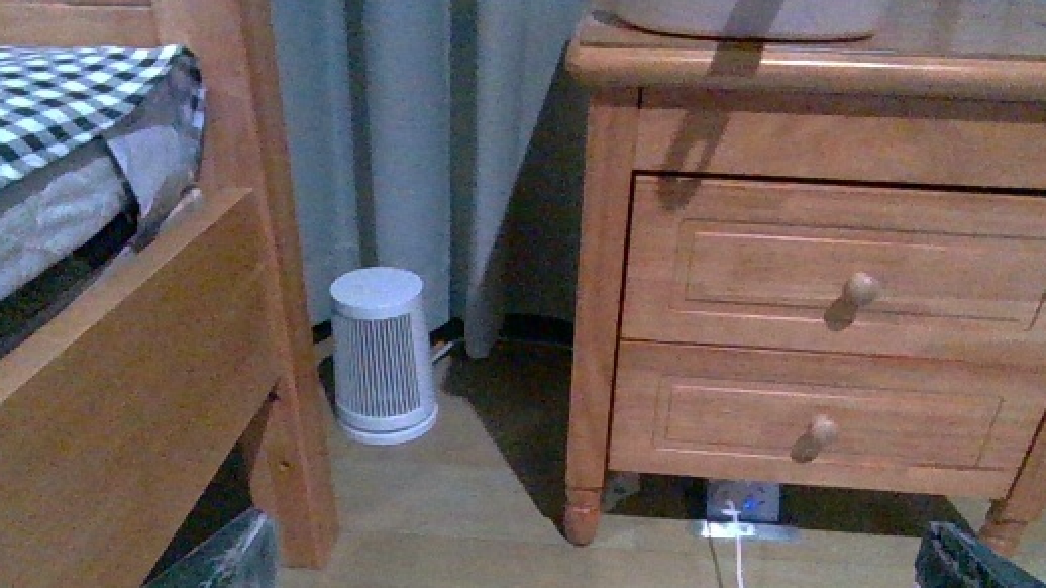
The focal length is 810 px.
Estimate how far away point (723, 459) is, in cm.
76.9
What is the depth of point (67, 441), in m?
0.382
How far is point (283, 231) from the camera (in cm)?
62.9
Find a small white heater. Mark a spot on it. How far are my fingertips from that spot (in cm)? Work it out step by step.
Where the fingertips would meet: at (594, 546), depth ≈ 10.2 cm
Small white heater: at (378, 320), depth ≈ 89.9 cm
Ahead = object depth - fingertip depth = 89.9 - 10.2 = 79.7 cm
Right of the fingertips ≈ -17.1 cm
Down from the fingertips ≈ -8.4 cm
Straight-line distance = √(ahead² + right² + down²) = √(79.7² + (-17.1)² + (-8.4)²) = 81.9 cm
